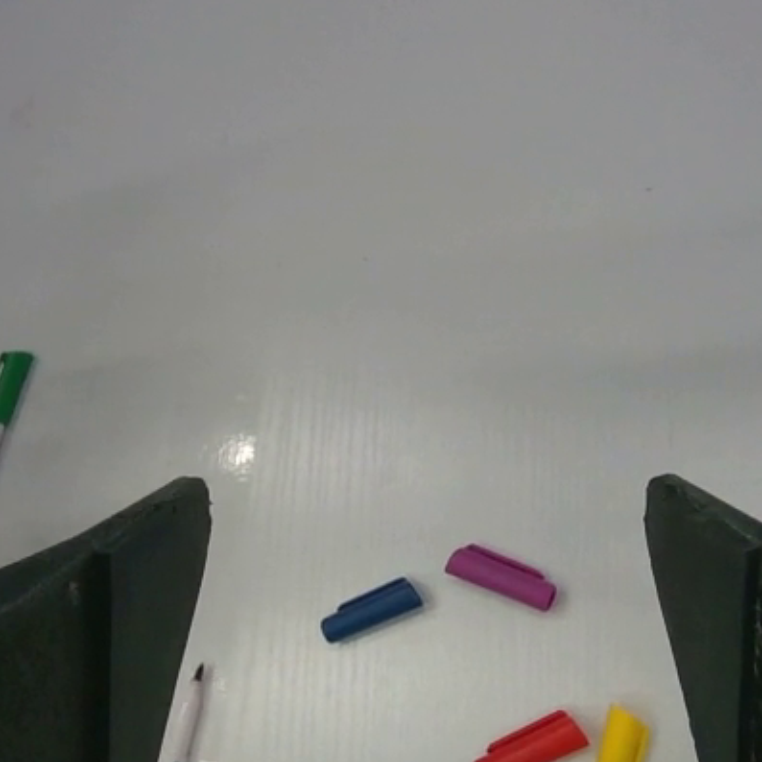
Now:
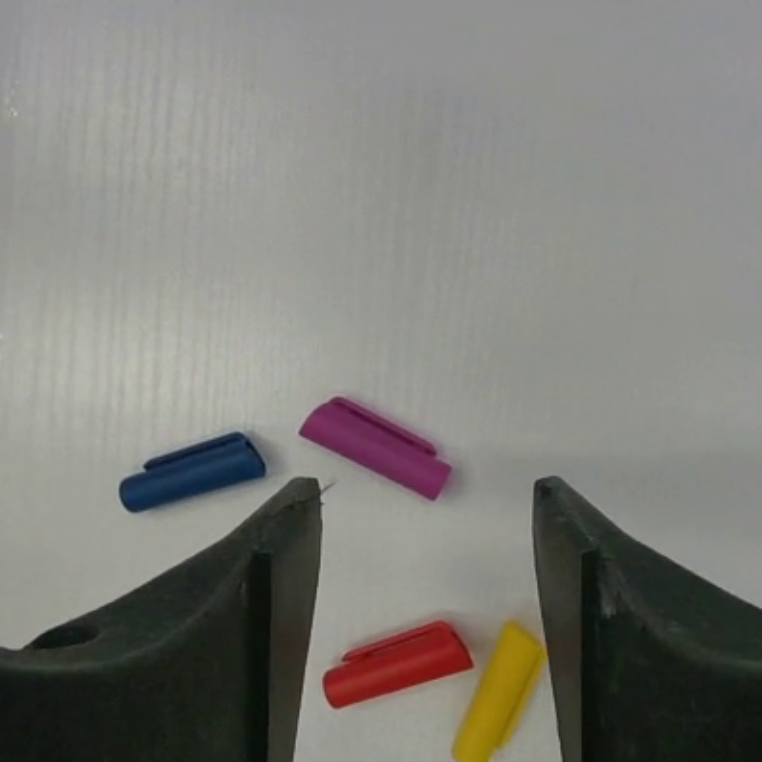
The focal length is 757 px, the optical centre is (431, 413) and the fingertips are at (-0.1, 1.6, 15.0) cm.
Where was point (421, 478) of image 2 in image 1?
[534, 596]
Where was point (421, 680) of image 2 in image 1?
[548, 760]
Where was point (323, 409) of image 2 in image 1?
[460, 552]
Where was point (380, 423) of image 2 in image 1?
[501, 559]
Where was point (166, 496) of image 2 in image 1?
[354, 627]
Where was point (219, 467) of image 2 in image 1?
[388, 602]
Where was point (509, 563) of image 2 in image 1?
[609, 659]
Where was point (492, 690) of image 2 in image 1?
[608, 761]
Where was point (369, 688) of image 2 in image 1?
out of view
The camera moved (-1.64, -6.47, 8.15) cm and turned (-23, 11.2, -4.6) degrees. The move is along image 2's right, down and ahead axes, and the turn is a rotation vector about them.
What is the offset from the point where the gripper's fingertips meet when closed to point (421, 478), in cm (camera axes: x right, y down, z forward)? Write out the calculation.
Same point in image 1: (534, 596)
Lens distortion: small
Corrected for the turn = (534, 596) rotated by (23, -11.2, 4.6) degrees = (381, 288)
Parallax in y = 288 - 478 = -190 px
Pixels from centre = 288 - 413 = -125 px
Depth = (focal length * move down - pixels from centre * move ahead) / parallax = (757 * (-6.47) - (-125) * 8.15) / (-190) = (-4897.79 - (-1018.75)) / (-190) = -3879.04 / (-190) = 20.4 cm
Right of the camera = (x - centre x) * depth / focal length = (421 - 431) * 20.4 / 757 = -0.3 cm
Down from the camera = (y - centre y) * depth / focal length = (478 - 413) * 20.4 / 757 = 1.8 cm
Offset = (right, down, depth) - fingertips = (-0.3, 1.8, 20.4) - (-0.1, 1.6, 15.0) = (-0.2, 0.2, 5.4) cm
Between the fingers? no
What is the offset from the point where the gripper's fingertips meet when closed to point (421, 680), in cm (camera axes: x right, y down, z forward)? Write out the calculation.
Same point in image 1: (548, 760)
Lens distortion: small
Corrected for the turn = (548, 760) rotated by (23, -11.2, 4.6) degrees = (380, 434)
Parallax in y = 434 - 680 = -246 px
Pixels from centre = 434 - 413 = 21 px
Depth = (focal length * move down - pixels from centre * move ahead) / parallax = (757 * (-6.47) - 21 * 8.15) / (-246) = (-4897.79 - 171.15) / (-246) = -5068.94 / (-246) = 20.6 cm
Right of the camera = (x - centre x) * depth / focal length = (421 - 431) * 20.6 / 757 = -0.3 cm
Down from the camera = (y - centre y) * depth / focal length = (680 - 413) * 20.6 / 757 = 7.3 cm
Offset = (right, down, depth) - fingertips = (-0.3, 7.3, 20.6) - (-0.1, 1.6, 15.0) = (-0.2, 5.7, 5.6) cm
Between the fingers? no
